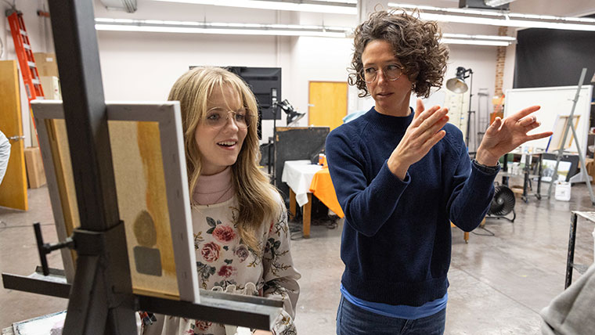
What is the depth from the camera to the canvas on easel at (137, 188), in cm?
41.8
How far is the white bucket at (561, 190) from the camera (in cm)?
627.7
